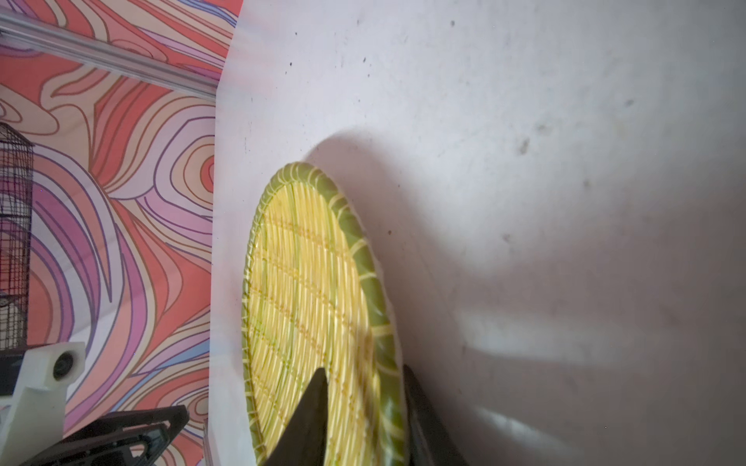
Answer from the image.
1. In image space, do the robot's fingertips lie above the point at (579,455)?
yes
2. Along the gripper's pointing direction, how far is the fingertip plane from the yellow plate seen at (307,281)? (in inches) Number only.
2.0
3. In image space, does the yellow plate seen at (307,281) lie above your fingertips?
yes
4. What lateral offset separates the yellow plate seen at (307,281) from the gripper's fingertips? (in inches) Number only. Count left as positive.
+1.3
